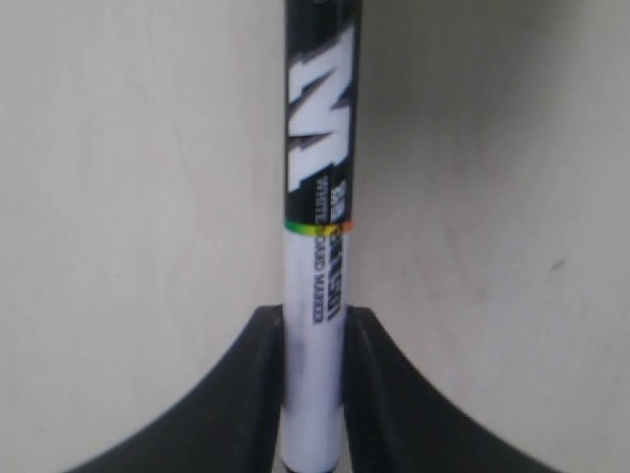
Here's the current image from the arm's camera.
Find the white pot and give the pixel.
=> I can't spot any white pot.
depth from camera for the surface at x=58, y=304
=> approximately 5.7 in
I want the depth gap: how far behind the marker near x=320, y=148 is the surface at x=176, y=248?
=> approximately 1.9 in
